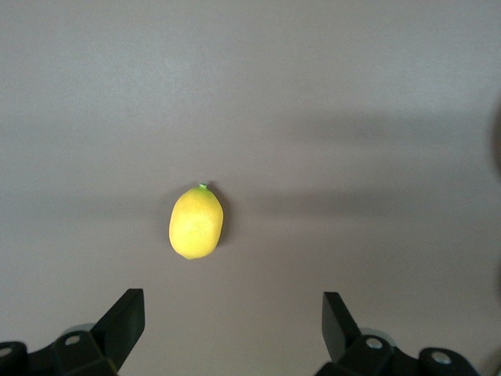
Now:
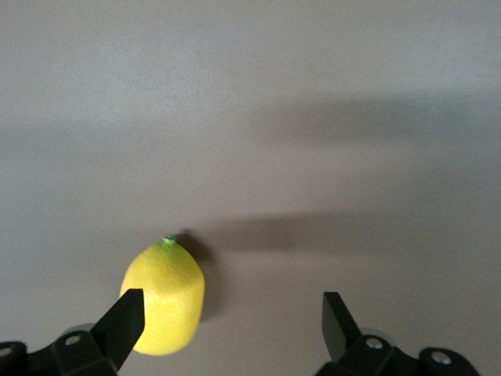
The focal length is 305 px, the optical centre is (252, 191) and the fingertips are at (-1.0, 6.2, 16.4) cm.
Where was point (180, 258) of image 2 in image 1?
[210, 196]
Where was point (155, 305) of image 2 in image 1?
[196, 221]
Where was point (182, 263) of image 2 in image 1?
[212, 199]
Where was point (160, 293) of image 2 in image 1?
[199, 214]
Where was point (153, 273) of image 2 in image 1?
[195, 203]
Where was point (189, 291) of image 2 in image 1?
[215, 215]
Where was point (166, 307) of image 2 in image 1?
[203, 222]
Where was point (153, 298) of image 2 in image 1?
[195, 216]
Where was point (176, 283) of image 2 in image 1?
[208, 209]
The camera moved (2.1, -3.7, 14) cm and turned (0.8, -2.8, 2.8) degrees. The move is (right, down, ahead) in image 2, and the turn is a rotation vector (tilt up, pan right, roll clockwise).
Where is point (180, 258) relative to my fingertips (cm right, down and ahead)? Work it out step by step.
In image 1: (210, 196)
Lens distortion: small
With the camera's turn undone = (210, 196) rotated by (-0.8, 2.8, -2.8) degrees = (225, 202)
Parallax in y = 202 - 258 = -56 px
Pixels from centre = 202 - 191 = 11 px
Depth = (focal length * move down - pixels from centre * move ahead) / parallax = (305 * (-3.7) - 11 * 14) / (-56) = (-1128.5 - 154) / (-56) = -1282.5 / (-56) = 22.9 cm
Right of the camera = (x - centre x) * depth / focal length = (180 - 252) * 22.9 / 305 = -5.4 cm
Down from the camera = (y - centre y) * depth / focal length = (258 - 191) * 22.9 / 305 = 5.0 cm
Offset = (right, down, depth) - fingertips = (-5.4, 5.0, 22.9) - (-1.0, 6.2, 16.4) = (-4.4, -1.2, 6.5) cm
Is that point where the fingertips would close? no
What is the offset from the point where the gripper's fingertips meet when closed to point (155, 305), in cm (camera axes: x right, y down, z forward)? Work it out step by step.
In image 1: (196, 221)
Lens distortion: small
With the camera's turn undone = (196, 221) rotated by (-0.8, 2.8, -2.8) degrees = (213, 227)
Parallax in y = 227 - 305 = -78 px
Pixels from centre = 227 - 191 = 36 px
Depth = (focal length * move down - pixels from centre * move ahead) / parallax = (305 * (-3.7) - 36 * 14) / (-78) = (-1128.5 - 504) / (-78) = -1632.5 / (-78) = 20.9 cm
Right of the camera ~ -6.8 cm
Down from the camera ~ 7.9 cm
Offset = (right, down, depth) - fingertips = (-6.8, 7.9, 20.9) - (-1.0, 6.2, 16.4) = (-5.8, 1.7, 4.5) cm
Is that point where the fingertips would close? no
